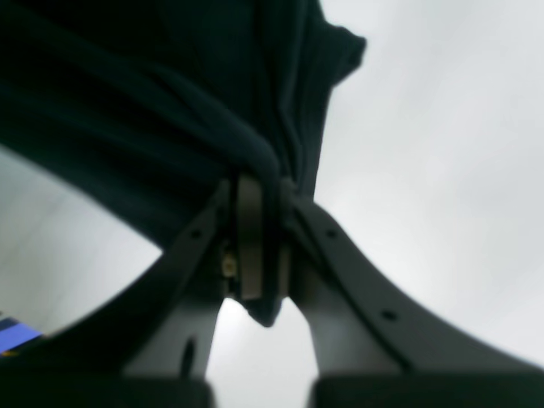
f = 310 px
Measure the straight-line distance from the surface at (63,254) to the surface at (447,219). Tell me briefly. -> ~30.8 cm
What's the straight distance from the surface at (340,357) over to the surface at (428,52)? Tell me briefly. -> About 24.9 cm apart.
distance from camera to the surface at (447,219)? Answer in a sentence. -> The camera is 24.8 cm from the surface at (447,219).
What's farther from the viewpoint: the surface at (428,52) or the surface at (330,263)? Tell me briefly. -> Looks like the surface at (428,52).
